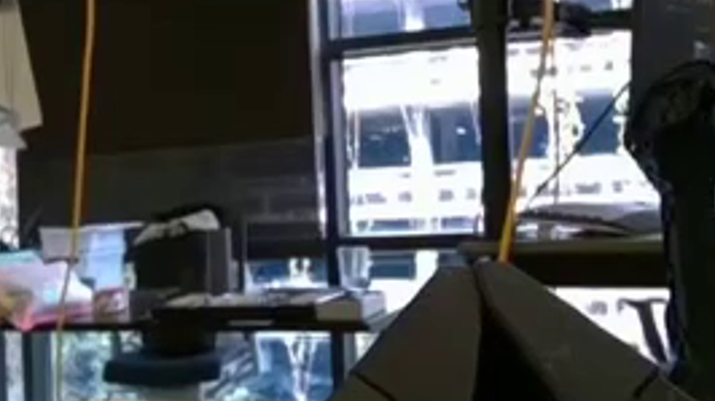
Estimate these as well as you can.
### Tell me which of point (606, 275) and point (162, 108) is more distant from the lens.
point (162, 108)

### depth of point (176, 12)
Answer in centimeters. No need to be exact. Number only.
346

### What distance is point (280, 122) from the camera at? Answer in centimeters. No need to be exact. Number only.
336

